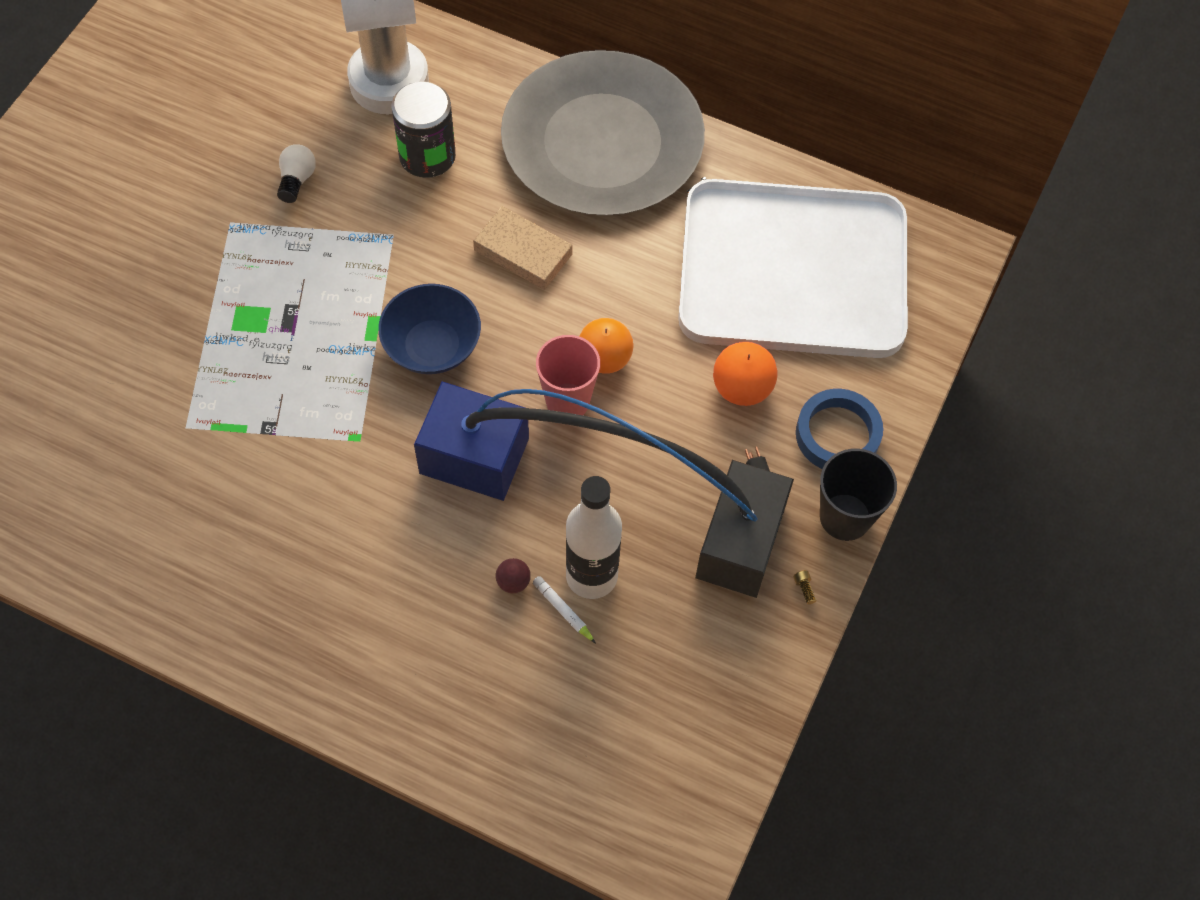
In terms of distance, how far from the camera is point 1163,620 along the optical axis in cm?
263.6

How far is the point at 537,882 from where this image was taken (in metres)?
2.42

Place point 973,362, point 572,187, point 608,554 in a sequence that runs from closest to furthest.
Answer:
point 608,554, point 572,187, point 973,362

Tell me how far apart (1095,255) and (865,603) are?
85.1cm

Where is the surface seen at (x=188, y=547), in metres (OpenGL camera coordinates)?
(-0.474, -0.112, -1.816)

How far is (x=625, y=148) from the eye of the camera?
207.8 centimetres

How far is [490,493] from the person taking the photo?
72.52 inches

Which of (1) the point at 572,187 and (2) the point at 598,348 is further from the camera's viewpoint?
(1) the point at 572,187

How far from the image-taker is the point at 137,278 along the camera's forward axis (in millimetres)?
1977

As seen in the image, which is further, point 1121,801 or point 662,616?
point 1121,801

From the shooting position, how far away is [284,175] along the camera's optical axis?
2011 millimetres

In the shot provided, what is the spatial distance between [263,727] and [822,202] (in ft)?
3.15

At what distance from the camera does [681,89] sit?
2.10 m

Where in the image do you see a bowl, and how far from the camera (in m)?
(429, 328), 1.949 m

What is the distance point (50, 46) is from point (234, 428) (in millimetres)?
1603

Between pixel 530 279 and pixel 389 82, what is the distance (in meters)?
0.34

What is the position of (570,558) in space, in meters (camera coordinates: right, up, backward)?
(-0.032, -0.119, -1.726)

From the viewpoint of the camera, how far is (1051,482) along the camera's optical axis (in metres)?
2.75
